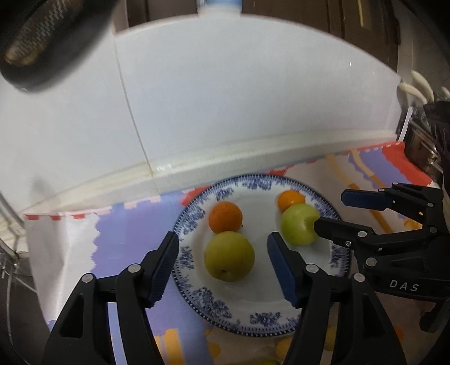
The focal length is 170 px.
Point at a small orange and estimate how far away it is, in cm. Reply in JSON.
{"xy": [225, 216], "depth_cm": 18.8}
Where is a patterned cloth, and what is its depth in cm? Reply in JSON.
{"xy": [99, 241], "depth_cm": 20.5}
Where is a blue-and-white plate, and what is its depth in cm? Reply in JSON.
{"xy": [250, 306], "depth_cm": 13.8}
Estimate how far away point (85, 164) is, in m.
0.20
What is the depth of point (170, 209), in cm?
23.5
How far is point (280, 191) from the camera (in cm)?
24.1
